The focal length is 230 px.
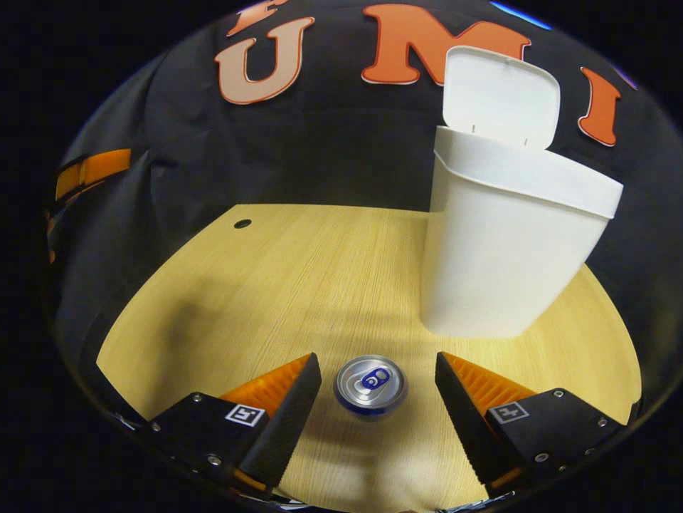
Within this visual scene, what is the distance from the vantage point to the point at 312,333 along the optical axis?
0.976 feet

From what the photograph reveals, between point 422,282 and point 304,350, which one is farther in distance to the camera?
point 422,282

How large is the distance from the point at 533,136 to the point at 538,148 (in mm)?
25

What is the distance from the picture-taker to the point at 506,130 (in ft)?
0.727

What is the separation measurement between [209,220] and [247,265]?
40.6 cm

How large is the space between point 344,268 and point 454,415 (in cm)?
34.0

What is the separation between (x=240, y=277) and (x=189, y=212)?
17.22 inches

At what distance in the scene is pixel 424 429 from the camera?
6.57 inches

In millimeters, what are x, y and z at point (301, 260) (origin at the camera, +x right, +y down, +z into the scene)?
(-79, 8, 439)

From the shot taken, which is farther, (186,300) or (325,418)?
(186,300)

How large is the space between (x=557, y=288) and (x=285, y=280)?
0.412 m

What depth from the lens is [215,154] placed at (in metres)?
0.542

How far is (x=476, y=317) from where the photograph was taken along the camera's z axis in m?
0.235

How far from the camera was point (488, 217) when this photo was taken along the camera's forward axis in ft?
0.508

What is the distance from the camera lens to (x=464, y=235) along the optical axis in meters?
0.181

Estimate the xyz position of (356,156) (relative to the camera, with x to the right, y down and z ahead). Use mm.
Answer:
(29, -264, 484)

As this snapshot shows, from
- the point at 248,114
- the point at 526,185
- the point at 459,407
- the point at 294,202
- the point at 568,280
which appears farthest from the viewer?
the point at 294,202

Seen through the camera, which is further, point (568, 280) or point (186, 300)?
point (186, 300)

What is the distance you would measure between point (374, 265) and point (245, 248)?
293mm

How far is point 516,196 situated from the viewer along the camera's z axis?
13.1 cm

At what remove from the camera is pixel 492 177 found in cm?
13.2

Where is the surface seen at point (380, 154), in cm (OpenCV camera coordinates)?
(8.2, -26.4, 46.5)

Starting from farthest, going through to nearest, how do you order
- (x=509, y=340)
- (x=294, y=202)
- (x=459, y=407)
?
(x=294, y=202)
(x=509, y=340)
(x=459, y=407)
